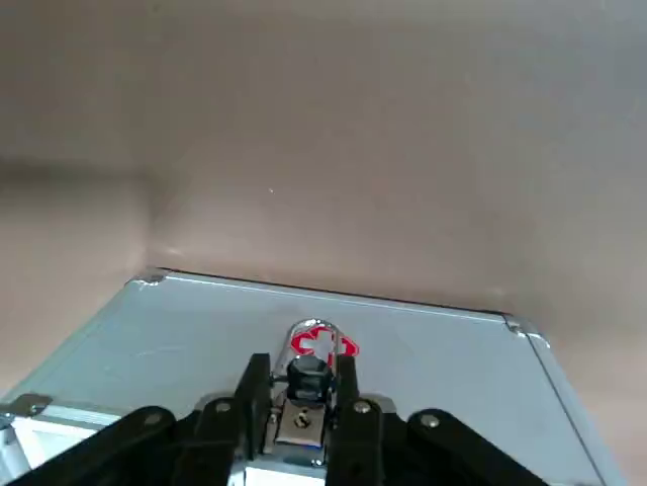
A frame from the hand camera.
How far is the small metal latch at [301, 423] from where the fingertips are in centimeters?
2.3 centimetres
